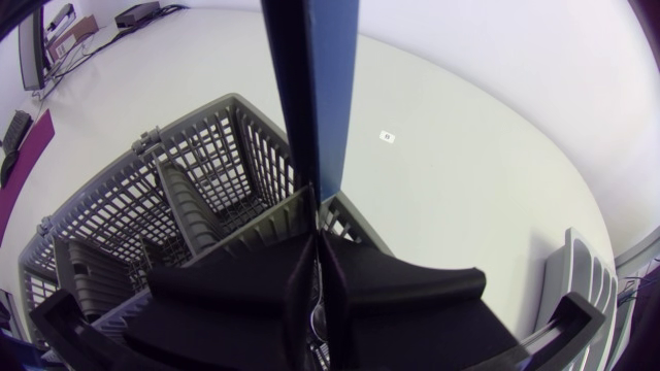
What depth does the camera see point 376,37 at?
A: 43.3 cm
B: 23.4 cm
A
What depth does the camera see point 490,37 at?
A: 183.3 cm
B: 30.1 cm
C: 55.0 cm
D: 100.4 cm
B
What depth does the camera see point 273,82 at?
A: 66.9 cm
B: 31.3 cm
B
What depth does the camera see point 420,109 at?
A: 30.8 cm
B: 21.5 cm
A
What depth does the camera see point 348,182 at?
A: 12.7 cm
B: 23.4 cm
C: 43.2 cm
B
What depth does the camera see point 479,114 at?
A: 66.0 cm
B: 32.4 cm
B
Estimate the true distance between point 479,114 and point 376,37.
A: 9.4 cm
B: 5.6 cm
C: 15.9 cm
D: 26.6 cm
D
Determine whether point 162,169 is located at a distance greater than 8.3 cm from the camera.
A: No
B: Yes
B
